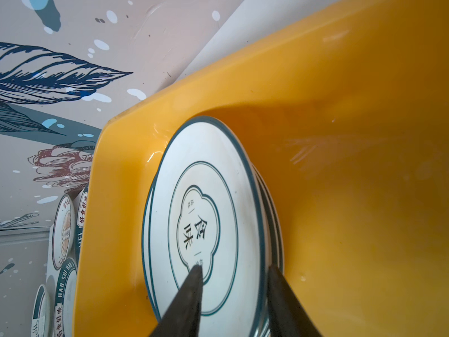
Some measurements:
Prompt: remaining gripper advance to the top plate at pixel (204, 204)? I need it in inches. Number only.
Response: 2.3

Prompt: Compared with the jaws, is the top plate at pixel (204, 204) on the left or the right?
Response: left

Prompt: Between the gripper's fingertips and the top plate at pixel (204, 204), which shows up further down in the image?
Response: the gripper's fingertips

